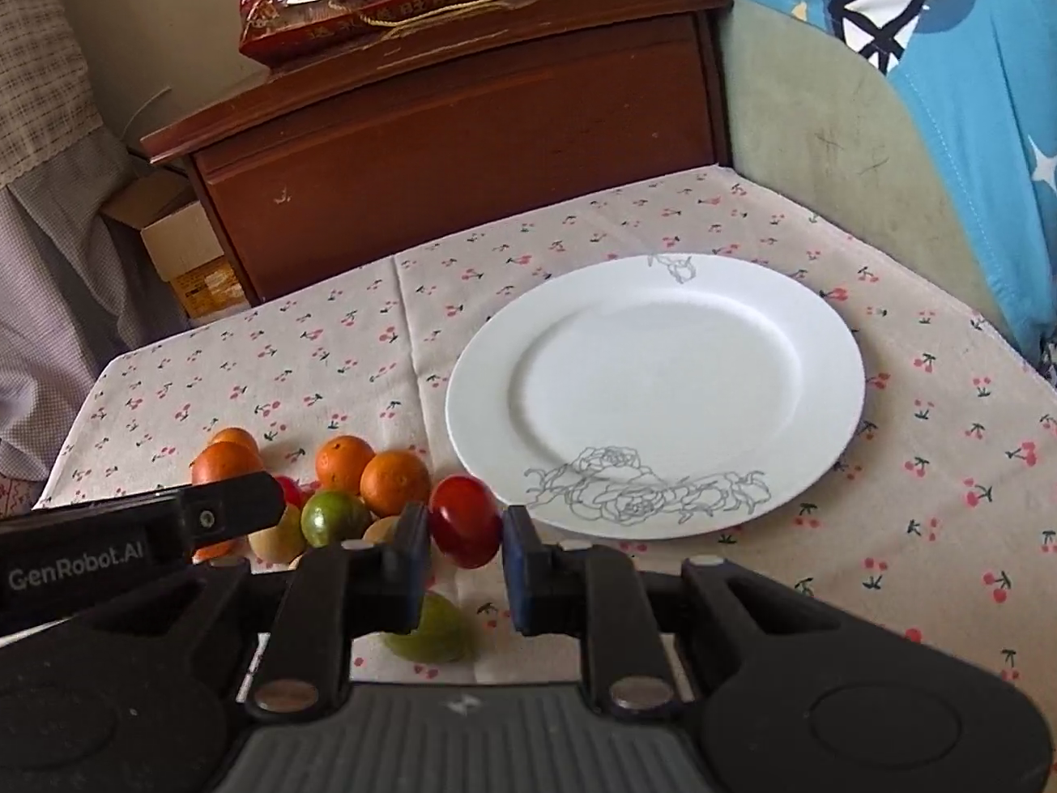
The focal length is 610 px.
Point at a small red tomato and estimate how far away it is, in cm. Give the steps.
Pixel: (463, 509)
Edges: (465, 475), (465, 568)
Apparent size = 568 - 475 = 93 px
Real size: about 2.2 cm
Depth = focal length * real size / apparent size = 610 * 2.2 / 93 = 14.4 cm
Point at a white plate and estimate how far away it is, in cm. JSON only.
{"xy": [643, 396], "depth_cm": 27.8}
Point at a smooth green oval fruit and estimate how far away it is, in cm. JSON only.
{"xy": [441, 637], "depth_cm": 19.4}
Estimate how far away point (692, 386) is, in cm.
27.3
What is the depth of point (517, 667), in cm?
19.3
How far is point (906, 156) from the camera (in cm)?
24.6
